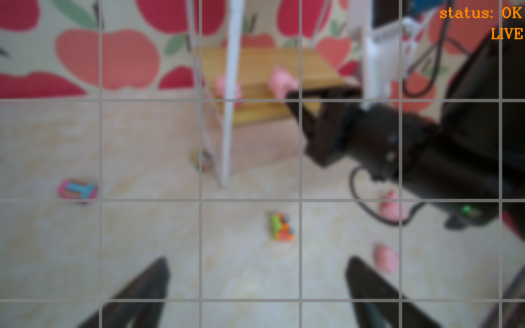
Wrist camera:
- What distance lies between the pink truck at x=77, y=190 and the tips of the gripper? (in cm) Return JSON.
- {"estimate_cm": 34.2}
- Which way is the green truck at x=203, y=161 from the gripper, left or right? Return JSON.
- {"estimate": "left"}
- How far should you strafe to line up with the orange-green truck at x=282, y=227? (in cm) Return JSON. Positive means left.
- {"left_cm": -4.5}
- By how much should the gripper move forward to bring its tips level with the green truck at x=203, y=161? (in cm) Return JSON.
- {"estimate_cm": 26.1}
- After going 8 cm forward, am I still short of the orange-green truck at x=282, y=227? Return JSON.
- {"estimate": true}
